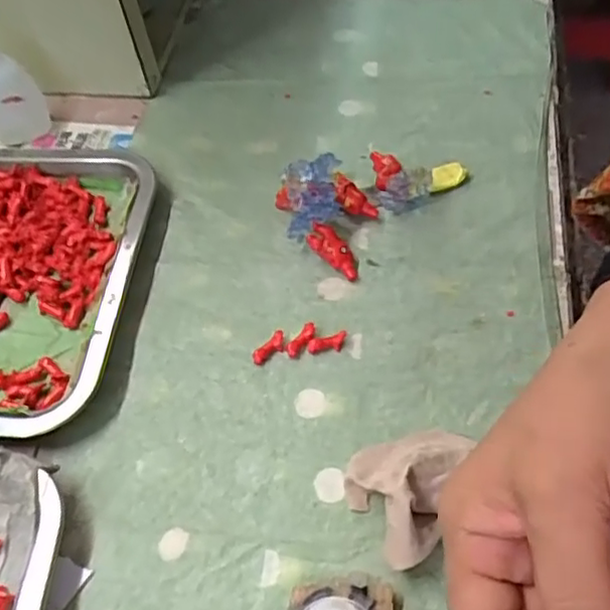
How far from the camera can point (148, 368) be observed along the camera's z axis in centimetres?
37.1

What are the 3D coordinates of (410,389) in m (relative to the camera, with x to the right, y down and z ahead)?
(0.058, 0.046, 0.351)

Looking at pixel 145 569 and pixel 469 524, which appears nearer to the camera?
pixel 469 524

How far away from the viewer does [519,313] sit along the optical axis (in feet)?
1.222

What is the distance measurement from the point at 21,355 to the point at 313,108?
26.7cm

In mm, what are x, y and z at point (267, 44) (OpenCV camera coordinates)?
(-30, -207, 508)

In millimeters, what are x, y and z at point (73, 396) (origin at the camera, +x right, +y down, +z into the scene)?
(-125, 49, 344)

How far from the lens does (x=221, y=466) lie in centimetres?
33.6

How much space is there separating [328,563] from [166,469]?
0.319 feet

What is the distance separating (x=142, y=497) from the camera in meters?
0.330

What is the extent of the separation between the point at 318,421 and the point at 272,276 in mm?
102

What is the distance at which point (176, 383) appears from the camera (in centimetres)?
36.3

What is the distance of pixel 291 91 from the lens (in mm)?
485

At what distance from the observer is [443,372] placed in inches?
13.99

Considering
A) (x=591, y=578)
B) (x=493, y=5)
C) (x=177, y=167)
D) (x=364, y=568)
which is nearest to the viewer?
(x=591, y=578)

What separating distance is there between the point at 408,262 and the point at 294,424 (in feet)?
0.412

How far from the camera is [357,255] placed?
1.319ft

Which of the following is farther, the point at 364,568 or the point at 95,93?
the point at 95,93

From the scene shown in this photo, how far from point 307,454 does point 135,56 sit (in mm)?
320

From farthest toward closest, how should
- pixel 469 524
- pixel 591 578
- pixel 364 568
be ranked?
pixel 364 568 → pixel 469 524 → pixel 591 578

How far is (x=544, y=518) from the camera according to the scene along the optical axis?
190 millimetres

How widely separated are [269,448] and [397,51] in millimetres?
324
